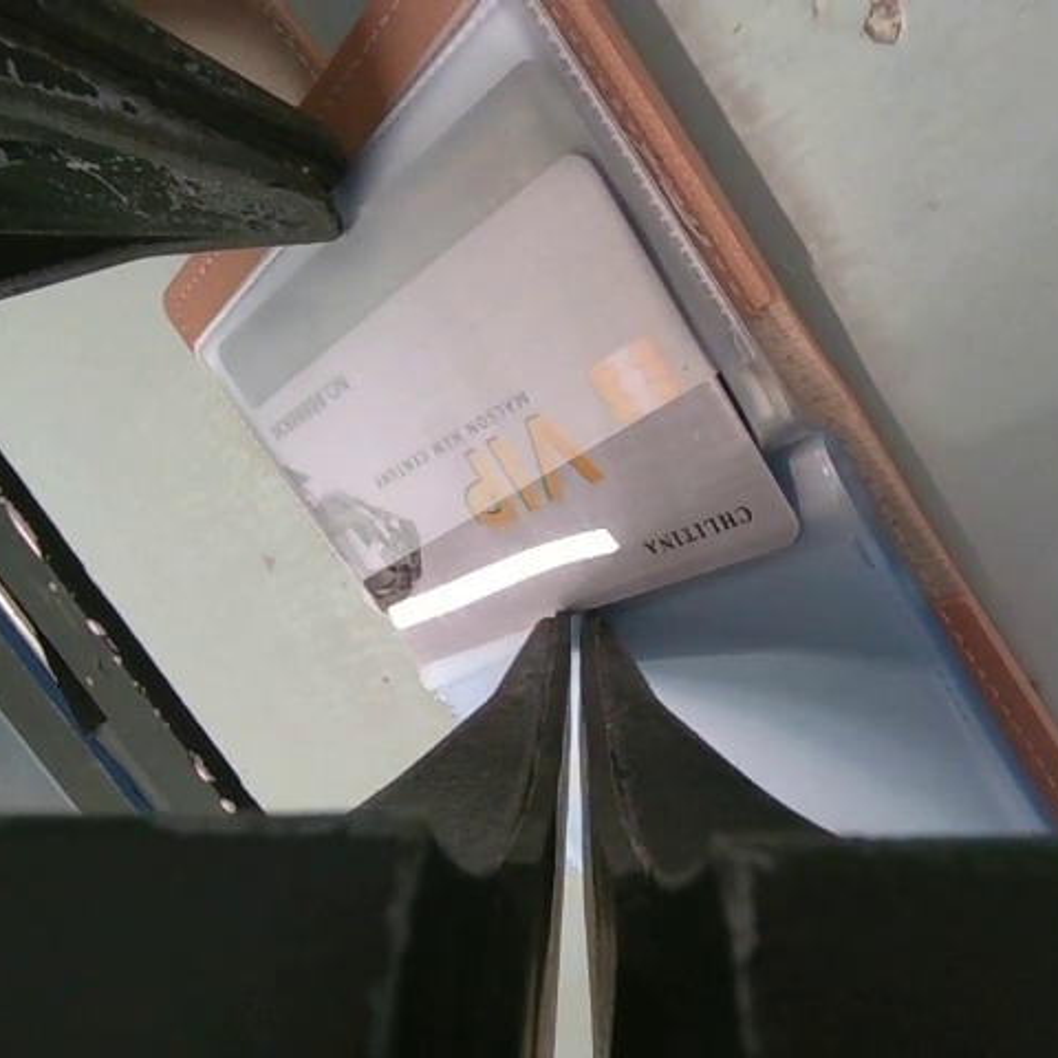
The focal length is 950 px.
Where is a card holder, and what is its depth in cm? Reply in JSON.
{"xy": [402, 56], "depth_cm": 11.8}
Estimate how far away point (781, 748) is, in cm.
14.4
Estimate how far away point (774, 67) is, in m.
0.102
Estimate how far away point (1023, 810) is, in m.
0.126
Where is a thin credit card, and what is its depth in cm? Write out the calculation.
Pixel: (508, 439)
Edges: (414, 278), (603, 602)
Size in the image = √((603 − 414)² + (602 − 278)²) = 375 px
Physical size ≈ 5.4 cm
Depth = focal length × physical size / size in the image = 950 × 5.4 / 375 = 13.7 cm
